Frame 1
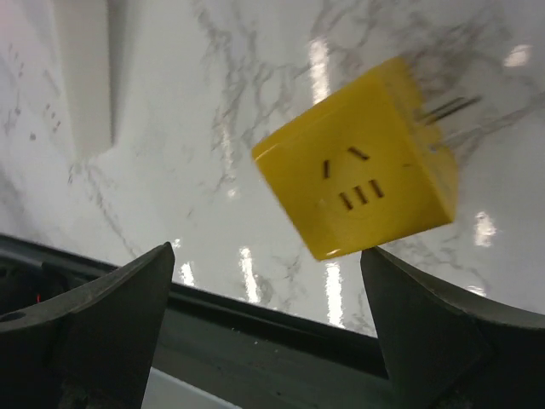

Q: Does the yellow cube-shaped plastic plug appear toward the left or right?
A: right
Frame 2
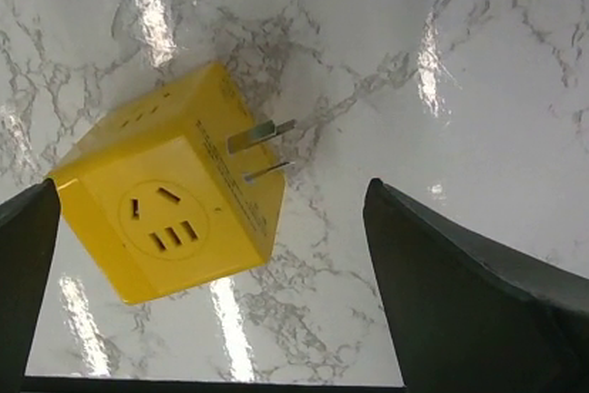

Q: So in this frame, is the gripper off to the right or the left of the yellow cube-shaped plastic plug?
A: right
